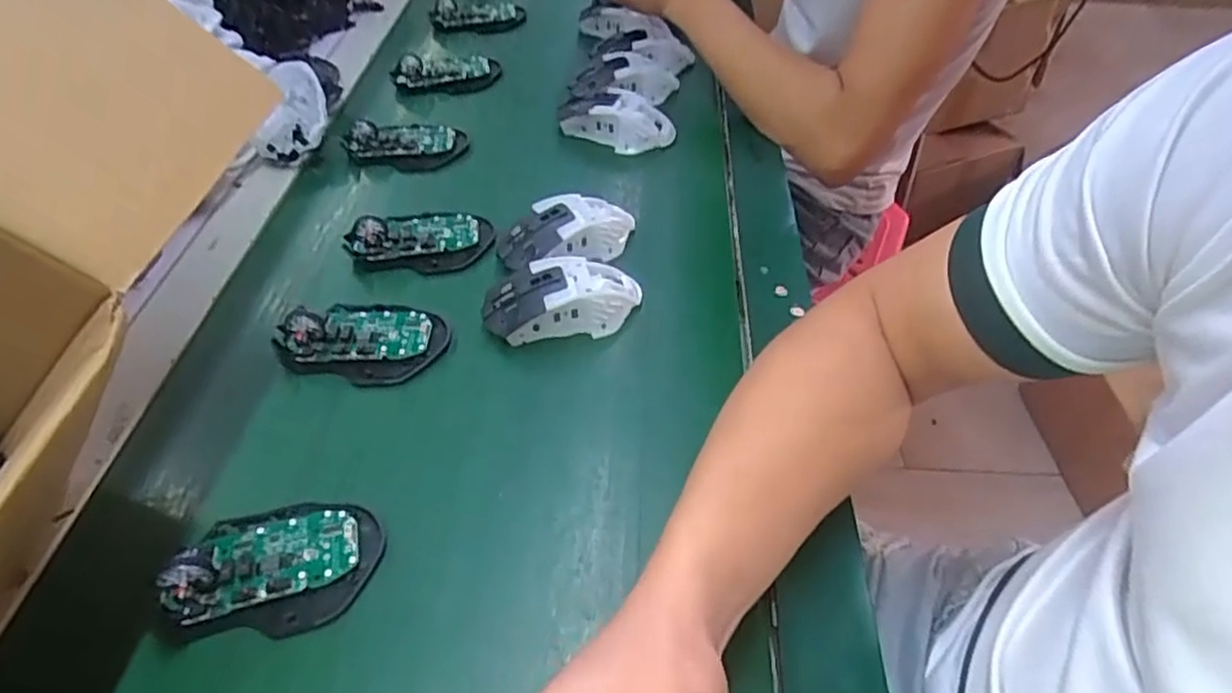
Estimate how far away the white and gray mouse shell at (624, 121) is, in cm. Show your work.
Endpoints: (565, 103), (674, 141)
Actual size: about 11.4 cm
Size in the image = sqrt((674 - 565)^2 + (141 - 103)^2) = 115 px
Focal length: about 690 px
Depth = focal length * actual size / size in the image = 690 * 11.4 / 115 = 68.4 cm
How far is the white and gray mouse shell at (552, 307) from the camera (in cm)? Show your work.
Endpoints: (482, 307), (642, 292)
Actual size: about 11.9 cm
Size in the image = sqrt((642 - 482)^2 + (307 - 292)^2) = 161 px
Depth = focal length * actual size / size in the image = 690 * 11.9 / 161 = 51.0 cm
